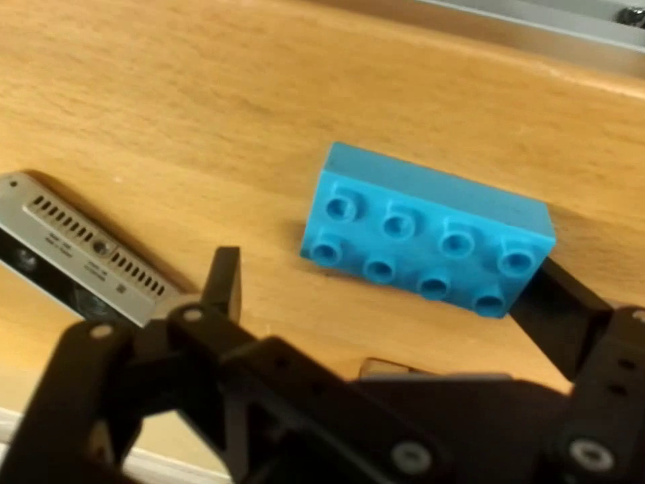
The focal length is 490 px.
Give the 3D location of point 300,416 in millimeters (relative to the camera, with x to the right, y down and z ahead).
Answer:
(-4, 28, 80)

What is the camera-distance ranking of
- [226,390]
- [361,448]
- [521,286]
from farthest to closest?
[521,286], [226,390], [361,448]

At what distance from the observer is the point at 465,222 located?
14.1cm

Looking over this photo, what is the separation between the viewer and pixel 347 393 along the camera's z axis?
8.1 cm

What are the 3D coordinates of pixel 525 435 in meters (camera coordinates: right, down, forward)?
(0.033, 0.032, 0.084)

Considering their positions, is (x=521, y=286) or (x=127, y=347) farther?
(x=521, y=286)

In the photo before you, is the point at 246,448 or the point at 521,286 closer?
the point at 246,448

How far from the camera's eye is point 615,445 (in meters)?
0.072

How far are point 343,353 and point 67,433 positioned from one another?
151 mm

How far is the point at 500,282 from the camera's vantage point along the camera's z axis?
0.149 metres

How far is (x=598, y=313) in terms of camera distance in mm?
121

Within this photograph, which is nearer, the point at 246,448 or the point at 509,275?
the point at 246,448

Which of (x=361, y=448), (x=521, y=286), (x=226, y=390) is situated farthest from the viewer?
(x=521, y=286)

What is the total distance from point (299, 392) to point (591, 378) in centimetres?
5.1

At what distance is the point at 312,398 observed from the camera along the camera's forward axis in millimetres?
81

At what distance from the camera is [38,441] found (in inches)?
2.90

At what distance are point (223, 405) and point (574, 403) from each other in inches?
2.82

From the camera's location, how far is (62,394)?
8.4 cm

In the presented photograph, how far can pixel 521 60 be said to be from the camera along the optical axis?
13.2 centimetres

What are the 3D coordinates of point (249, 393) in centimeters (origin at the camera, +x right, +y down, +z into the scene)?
(-1.4, 2.9, 9.3)

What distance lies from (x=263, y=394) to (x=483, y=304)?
9.2cm
